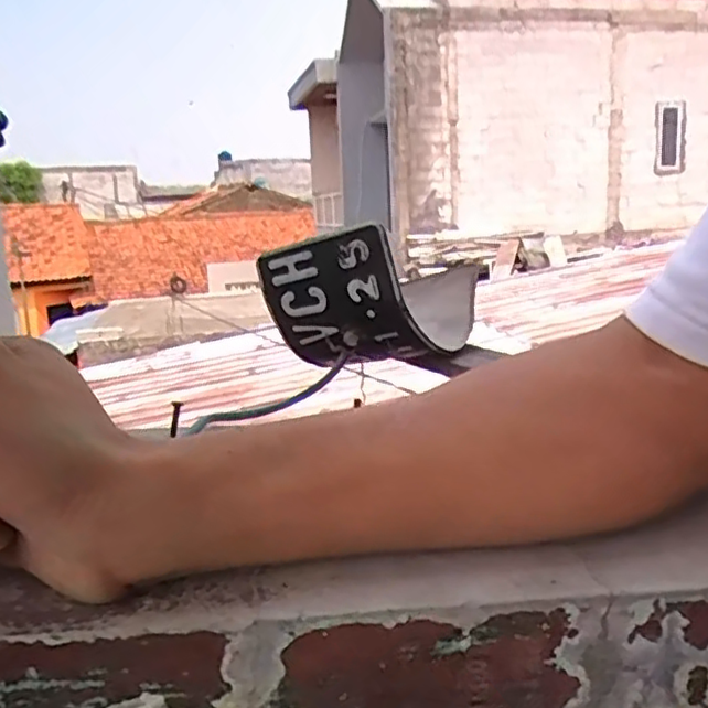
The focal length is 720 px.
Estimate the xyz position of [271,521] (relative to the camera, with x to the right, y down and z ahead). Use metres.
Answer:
(-0.028, 0.058, 0.248)

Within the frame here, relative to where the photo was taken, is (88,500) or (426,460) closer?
(88,500)

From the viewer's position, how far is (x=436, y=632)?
0.793 ft

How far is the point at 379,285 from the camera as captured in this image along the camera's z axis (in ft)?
1.669

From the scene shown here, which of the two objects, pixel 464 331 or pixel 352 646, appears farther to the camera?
pixel 464 331

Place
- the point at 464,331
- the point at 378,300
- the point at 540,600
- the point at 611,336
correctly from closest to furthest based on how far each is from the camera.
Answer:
the point at 540,600 < the point at 611,336 < the point at 378,300 < the point at 464,331

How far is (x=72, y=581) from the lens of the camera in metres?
0.236

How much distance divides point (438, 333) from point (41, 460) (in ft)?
1.467

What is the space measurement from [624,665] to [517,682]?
0.126 feet

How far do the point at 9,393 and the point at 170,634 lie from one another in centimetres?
9.3

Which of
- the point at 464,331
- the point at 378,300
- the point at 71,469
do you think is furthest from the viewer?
the point at 464,331

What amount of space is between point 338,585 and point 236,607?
0.036m

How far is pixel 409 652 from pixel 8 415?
15.0cm

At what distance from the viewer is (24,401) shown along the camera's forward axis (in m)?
0.222

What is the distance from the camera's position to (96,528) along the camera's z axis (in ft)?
0.750

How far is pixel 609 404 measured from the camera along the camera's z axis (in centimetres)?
28.2

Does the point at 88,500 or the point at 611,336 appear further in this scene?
the point at 611,336

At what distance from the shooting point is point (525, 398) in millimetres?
283

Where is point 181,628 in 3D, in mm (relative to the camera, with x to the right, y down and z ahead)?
(-56, 89, 234)

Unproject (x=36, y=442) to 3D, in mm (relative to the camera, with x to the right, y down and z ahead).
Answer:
(-95, 27, 216)

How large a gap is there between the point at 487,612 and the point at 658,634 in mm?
62

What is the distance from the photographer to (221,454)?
244 mm

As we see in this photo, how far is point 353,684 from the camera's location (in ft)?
0.798
